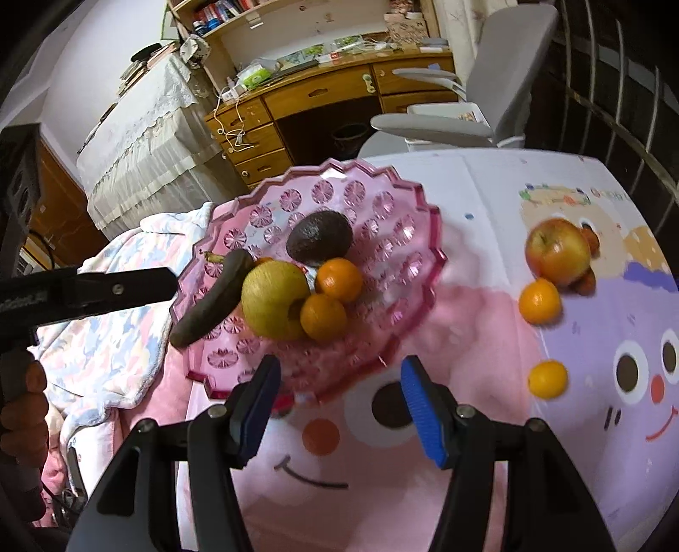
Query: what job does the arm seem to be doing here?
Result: sorting fruit into a bowl
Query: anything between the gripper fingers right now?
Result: no, nothing held
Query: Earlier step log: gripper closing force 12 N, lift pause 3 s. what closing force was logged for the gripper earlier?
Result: 12 N
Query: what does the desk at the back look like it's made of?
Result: wood
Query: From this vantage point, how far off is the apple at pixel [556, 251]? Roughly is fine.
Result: 16 centimetres
